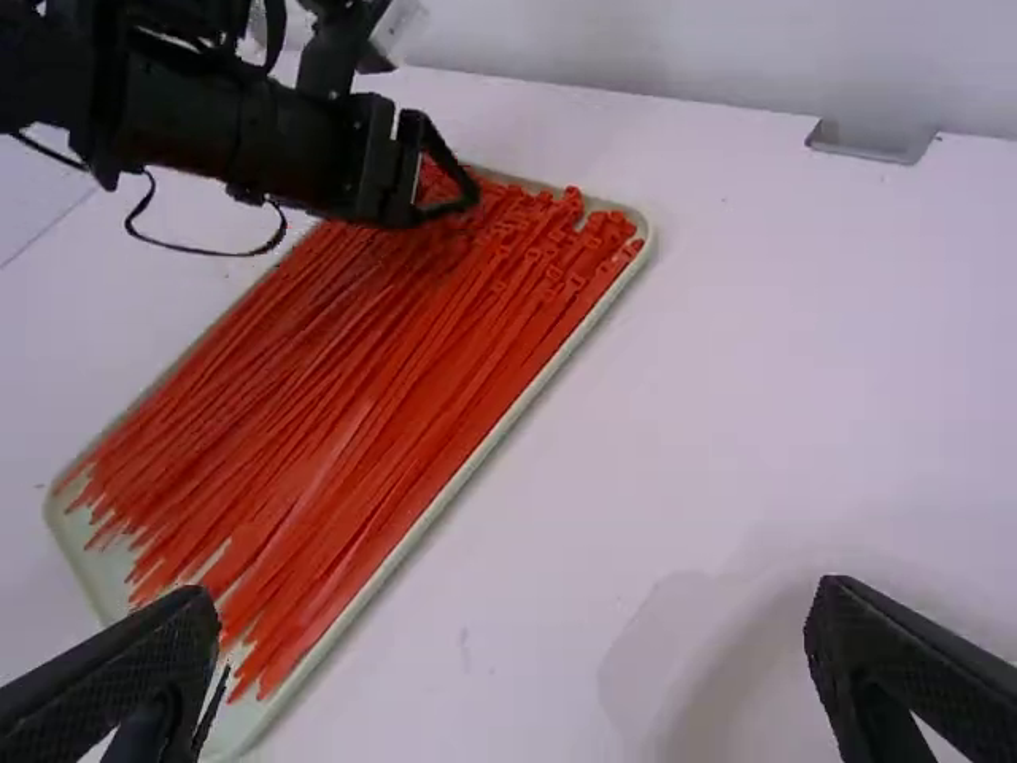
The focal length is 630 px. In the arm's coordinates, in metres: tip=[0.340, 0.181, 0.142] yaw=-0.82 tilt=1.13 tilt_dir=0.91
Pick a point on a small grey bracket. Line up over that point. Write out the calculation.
Small grey bracket: at (828, 139)
Where the gripper would land: (652, 744)
Error right in the image ≈ 0.149 m
Error up in the image ≈ 0.325 m
Image right, in the arm's axes = (cos(yaw), sin(yaw)) = (cos(-0.82), sin(-0.82)) = (0.682, -0.731)
Image up, in the arm's axes = (-sin(yaw), cos(yaw)) = (0.731, 0.682)
Move = error right · image right + error up · image up = 0.149 · (0.682, -0.731) + 0.325 · (0.731, 0.682) = (0.339, 0.113) m
Target = tip + move = (0.340, 0.181) + (0.339, 0.113) = (0.679, 0.294) m
Distance to move = √(0.339² + 0.113²) = 0.357 m
Already lined up (within 0.02 m)? 0.357 ≥ 0.02, so no
